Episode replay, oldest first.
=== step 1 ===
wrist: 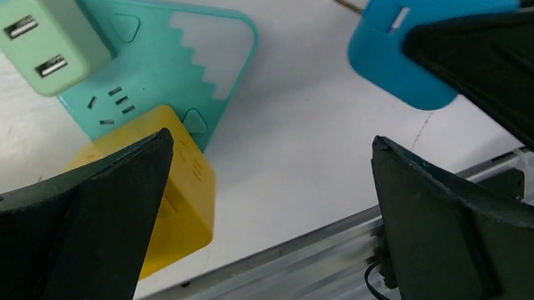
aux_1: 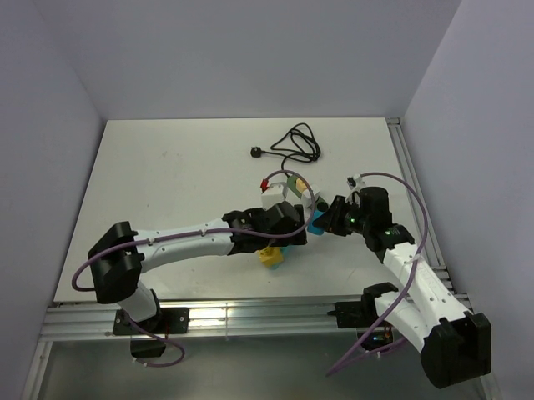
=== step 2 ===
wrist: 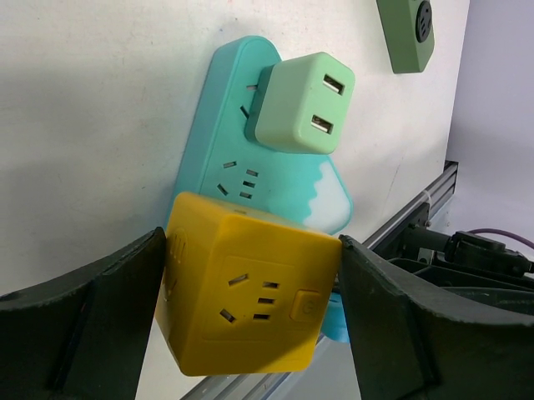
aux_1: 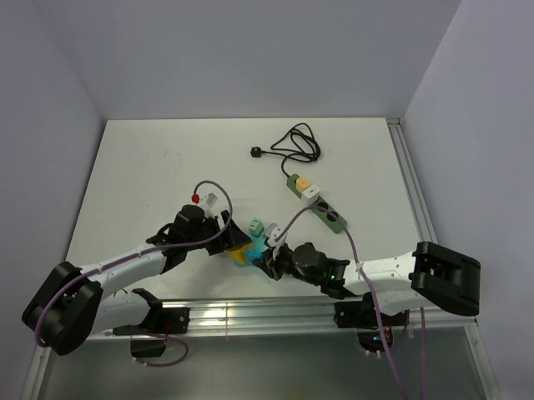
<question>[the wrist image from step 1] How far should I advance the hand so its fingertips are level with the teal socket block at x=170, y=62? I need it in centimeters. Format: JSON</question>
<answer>{"answer_cm": 6.6}</answer>
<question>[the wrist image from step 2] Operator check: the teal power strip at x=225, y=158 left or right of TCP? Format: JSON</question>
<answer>{"answer": "left"}</answer>
